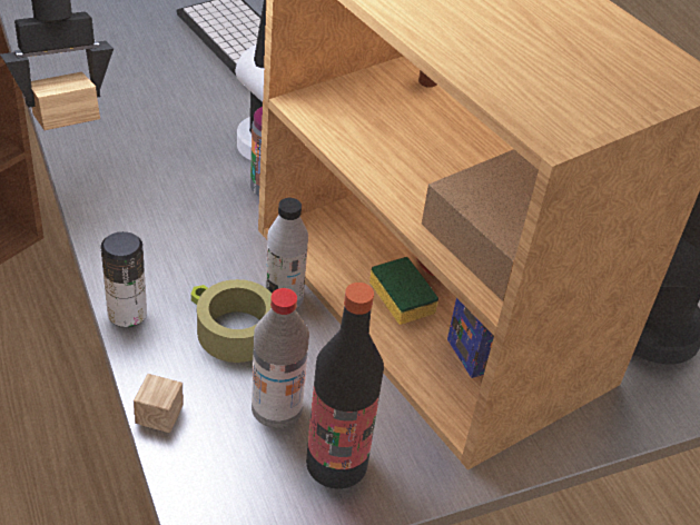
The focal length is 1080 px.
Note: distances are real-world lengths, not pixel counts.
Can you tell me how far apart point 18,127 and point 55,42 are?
118.3 cm

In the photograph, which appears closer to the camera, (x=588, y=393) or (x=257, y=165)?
(x=588, y=393)

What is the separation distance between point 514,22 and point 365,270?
19.29 inches

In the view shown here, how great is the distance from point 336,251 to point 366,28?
32.6 cm

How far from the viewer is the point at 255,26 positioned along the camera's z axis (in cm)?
198.8

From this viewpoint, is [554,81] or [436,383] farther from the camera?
[436,383]

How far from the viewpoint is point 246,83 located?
166.0 centimetres

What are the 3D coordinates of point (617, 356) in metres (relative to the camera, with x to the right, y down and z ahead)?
(0.344, 0.121, 1.389)

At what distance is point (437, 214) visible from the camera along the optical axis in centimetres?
124.5

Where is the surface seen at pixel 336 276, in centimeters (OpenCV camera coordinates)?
(-1.9, 2.0, 154.1)

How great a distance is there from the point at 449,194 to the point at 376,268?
308 mm

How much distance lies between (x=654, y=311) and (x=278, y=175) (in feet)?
1.826

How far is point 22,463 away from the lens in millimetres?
2274

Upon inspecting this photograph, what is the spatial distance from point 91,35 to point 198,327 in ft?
1.339

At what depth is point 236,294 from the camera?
57.87 inches

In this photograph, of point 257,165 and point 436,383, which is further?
point 257,165

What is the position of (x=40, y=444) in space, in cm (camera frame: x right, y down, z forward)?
(-66.3, 39.0, 231.2)

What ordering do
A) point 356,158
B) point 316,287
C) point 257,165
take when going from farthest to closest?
point 257,165 → point 316,287 → point 356,158

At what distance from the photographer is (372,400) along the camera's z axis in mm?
1202

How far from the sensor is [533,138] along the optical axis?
103.1 cm

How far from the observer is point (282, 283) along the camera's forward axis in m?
1.465

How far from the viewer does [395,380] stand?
1416 millimetres

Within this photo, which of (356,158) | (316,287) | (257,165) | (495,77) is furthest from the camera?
(257,165)
